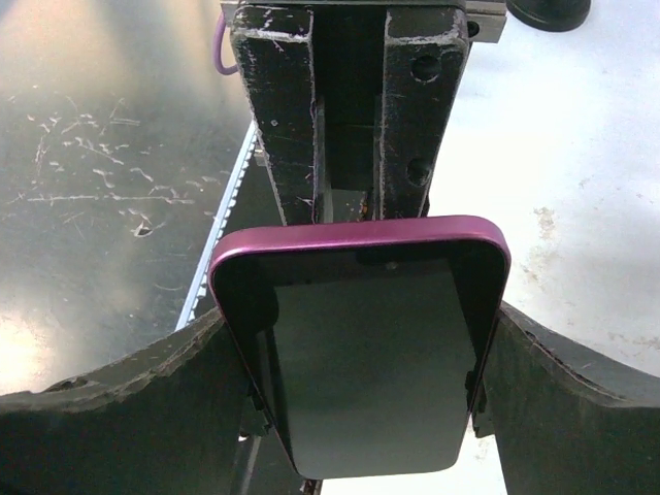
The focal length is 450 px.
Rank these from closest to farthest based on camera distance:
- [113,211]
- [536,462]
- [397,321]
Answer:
[536,462], [397,321], [113,211]

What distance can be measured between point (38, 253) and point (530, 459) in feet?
1.397

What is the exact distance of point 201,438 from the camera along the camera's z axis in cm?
10.1

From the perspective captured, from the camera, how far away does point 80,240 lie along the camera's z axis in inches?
15.93

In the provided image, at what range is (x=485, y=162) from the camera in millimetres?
447

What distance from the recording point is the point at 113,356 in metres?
0.364

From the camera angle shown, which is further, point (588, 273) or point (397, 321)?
point (588, 273)

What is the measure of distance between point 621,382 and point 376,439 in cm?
9.0

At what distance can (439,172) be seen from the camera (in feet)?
1.449

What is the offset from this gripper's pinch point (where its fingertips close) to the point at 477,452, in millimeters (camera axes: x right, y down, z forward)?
(103, 141, 186)

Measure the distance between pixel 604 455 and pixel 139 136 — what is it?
47.1 cm

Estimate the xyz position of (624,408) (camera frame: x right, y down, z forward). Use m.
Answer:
(0.040, 0.022, 0.057)

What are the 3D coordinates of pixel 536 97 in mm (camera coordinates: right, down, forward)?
(235, -171, 485)

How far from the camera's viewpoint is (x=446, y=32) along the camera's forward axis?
0.353 feet

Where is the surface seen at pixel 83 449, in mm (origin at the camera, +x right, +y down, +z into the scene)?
(-33, 27, 62)

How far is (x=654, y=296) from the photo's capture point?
1.268ft

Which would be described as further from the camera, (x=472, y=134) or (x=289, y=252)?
(x=472, y=134)

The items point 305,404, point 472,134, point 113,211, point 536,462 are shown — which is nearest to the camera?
point 536,462

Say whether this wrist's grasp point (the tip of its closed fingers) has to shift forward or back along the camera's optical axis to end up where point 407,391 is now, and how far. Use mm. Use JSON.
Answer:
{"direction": "back", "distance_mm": 20}

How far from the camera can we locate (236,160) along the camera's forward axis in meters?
0.440

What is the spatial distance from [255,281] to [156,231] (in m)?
0.335

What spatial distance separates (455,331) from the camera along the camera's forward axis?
0.114 metres

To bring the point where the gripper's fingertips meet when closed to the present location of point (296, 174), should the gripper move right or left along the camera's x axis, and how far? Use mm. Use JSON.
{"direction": "left", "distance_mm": 22}

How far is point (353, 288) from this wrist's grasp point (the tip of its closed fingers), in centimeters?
4.6

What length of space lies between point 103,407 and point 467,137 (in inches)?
17.90

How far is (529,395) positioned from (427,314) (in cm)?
3.0

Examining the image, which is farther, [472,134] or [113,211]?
[472,134]
